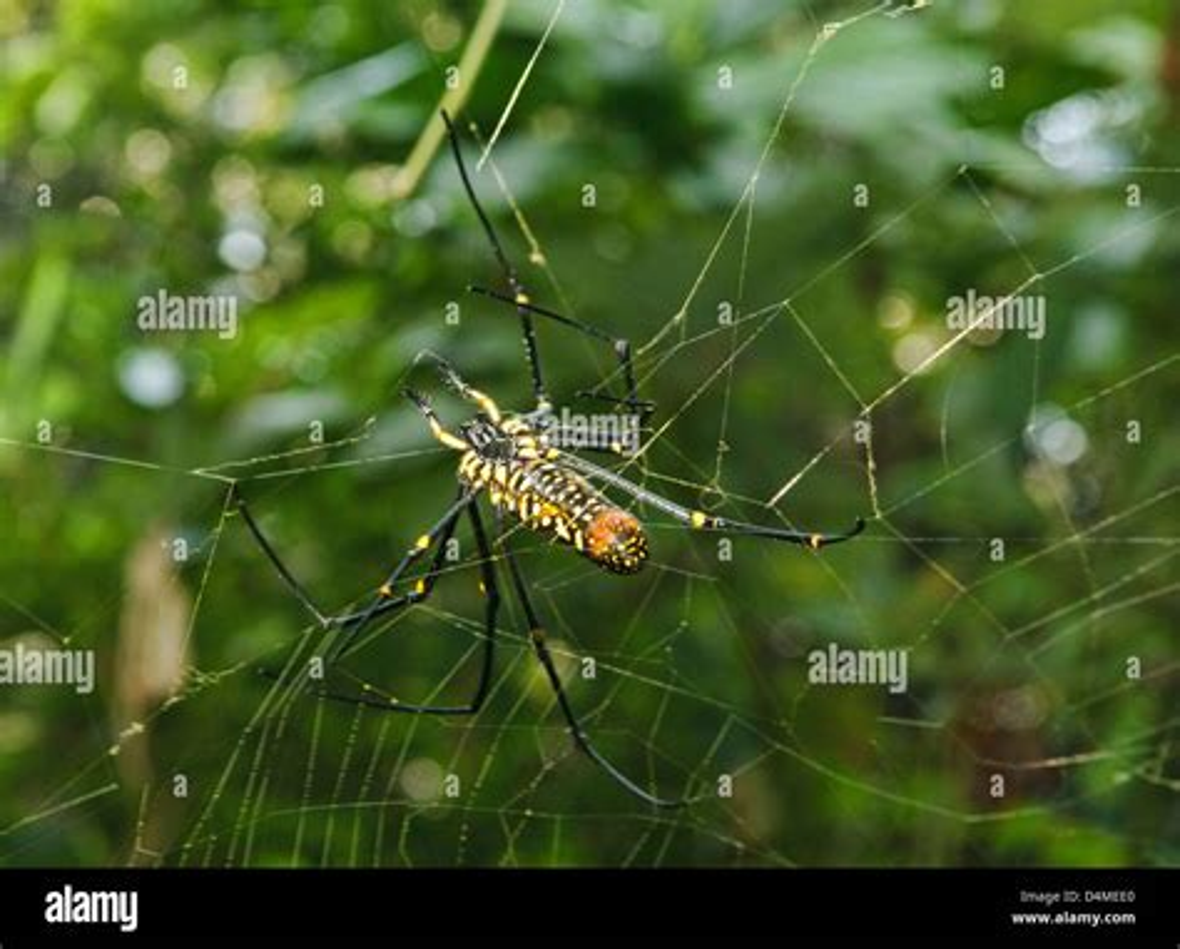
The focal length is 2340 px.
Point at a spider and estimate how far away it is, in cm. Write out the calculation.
Position in the image: (521, 501)
Endpoints: (451, 123), (476, 711)
Size in pixels = √((476 − 451)² + (711 − 123)²) = 589 px
Physical size ≈ 11.5 cm
Depth = focal length × physical size ÷ size in pixels = 2340 × 11.5 ÷ 589 = 45.7 cm
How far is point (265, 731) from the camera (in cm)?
61.5
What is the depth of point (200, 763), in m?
0.60
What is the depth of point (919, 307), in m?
0.62
